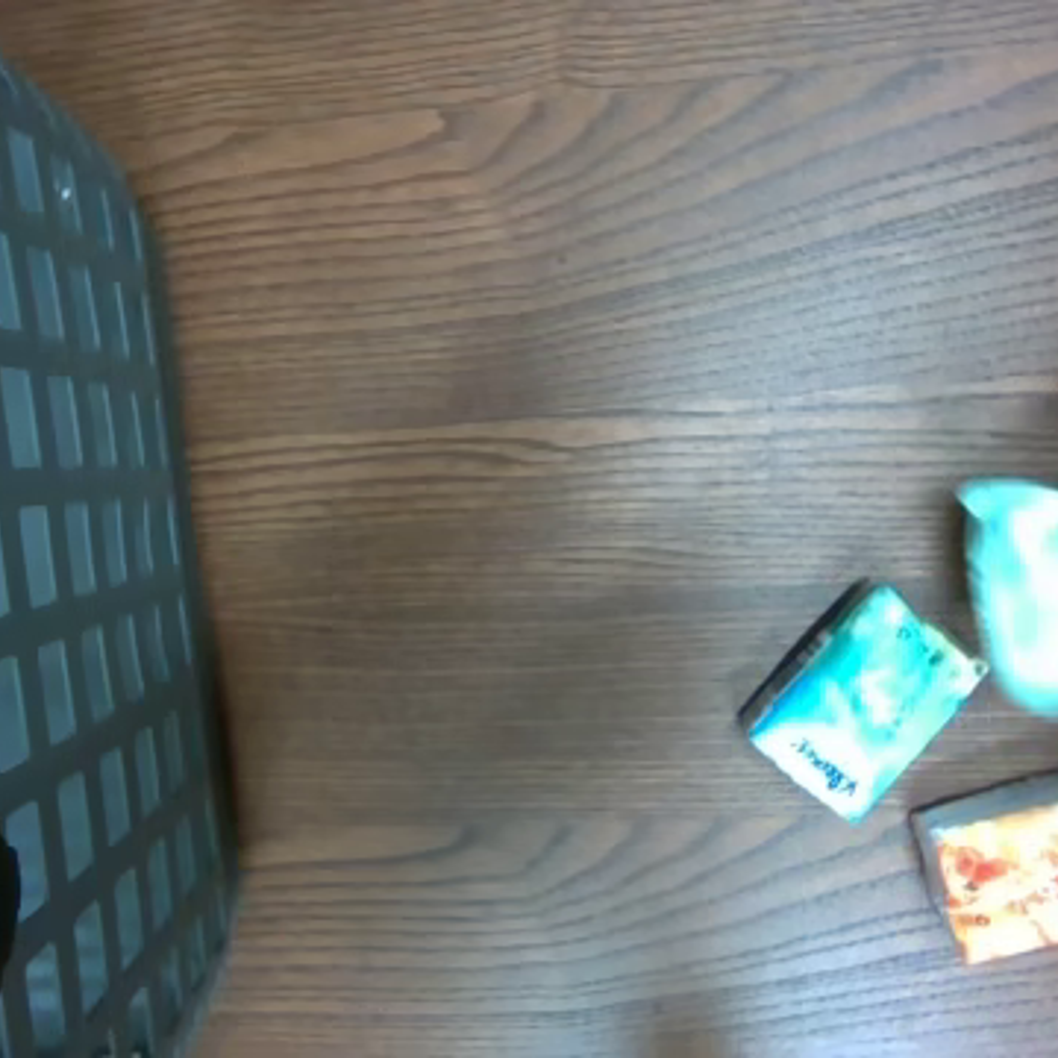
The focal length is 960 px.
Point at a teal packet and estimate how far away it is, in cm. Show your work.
Location: (877, 677)
Opposite edges: (794, 777), (921, 623)
Size in the image = √((921 − 794)² + (777 − 623)²) = 200 px
Physical size ≈ 7.1 cm
Distance from the camera = focal length × physical size ÷ size in the image = 960 × 7.1 ÷ 200 = 34.1 cm
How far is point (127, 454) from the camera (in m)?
0.31
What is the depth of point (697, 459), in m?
0.37
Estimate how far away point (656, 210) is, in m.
0.36
